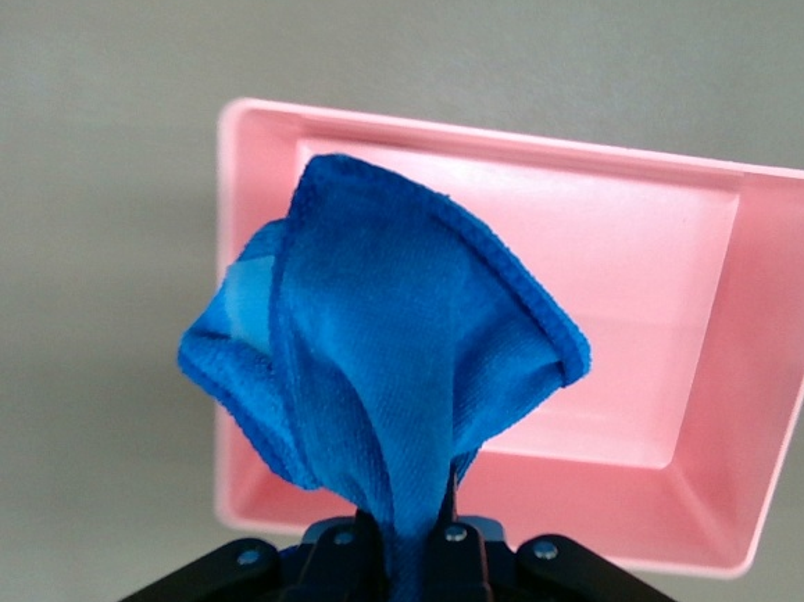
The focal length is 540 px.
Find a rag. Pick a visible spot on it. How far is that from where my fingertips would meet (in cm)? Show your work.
Where the fingertips would meet: pixel (412, 493), depth ~ 16.4 cm
Rag: pixel (388, 364), depth ~ 13.6 cm
Ahead = object depth - fingertip depth = 13.6 - 16.4 = -2.8 cm
Right of the fingertips ~ -0.4 cm
Down from the fingertips ~ -4.3 cm
Distance = sqrt(ahead**2 + right**2 + down**2) = sqrt((-2.8)**2 + (-0.4)**2 + (-4.3)**2) = 5.1 cm
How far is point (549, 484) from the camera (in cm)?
38.3
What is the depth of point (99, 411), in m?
0.40
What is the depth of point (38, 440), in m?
0.41
